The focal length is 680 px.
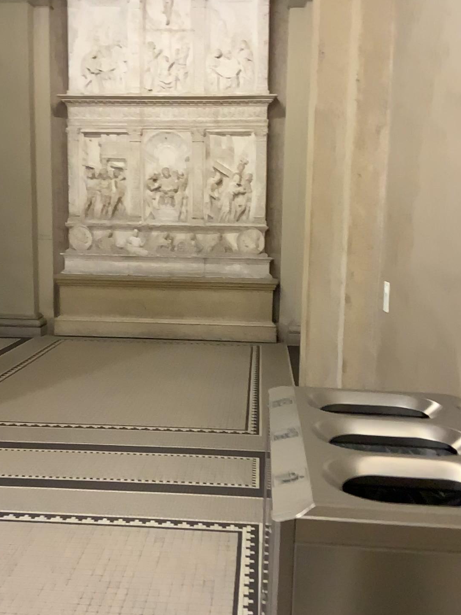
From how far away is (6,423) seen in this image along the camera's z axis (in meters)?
4.70

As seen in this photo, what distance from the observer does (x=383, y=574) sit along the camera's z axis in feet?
3.94

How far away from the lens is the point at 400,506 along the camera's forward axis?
1.36 metres

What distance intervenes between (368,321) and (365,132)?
94 centimetres

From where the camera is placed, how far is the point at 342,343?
362 centimetres

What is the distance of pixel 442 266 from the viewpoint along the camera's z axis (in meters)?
2.31

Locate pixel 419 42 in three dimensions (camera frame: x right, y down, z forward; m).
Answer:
(0.73, -1.03, 2.66)

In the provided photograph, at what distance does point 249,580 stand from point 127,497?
1.05 meters

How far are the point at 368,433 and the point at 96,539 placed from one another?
194 cm

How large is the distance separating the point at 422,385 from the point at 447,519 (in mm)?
1349

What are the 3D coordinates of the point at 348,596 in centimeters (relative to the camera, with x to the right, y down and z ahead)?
(21, 51, 121)

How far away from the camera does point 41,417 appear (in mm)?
4829

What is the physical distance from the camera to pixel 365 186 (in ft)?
11.3

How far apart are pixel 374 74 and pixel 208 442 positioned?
2.47 m

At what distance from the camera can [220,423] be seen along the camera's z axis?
15.7 ft

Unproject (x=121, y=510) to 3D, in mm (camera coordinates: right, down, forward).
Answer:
(-561, 1044, 3510)

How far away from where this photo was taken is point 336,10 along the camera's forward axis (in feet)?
11.3
